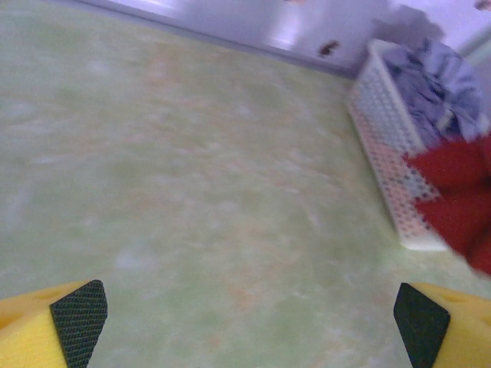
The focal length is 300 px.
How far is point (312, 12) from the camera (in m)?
0.475
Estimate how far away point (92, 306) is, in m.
0.088
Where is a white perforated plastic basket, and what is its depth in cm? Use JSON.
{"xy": [389, 136], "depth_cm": 43.8}
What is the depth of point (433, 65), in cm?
50.3
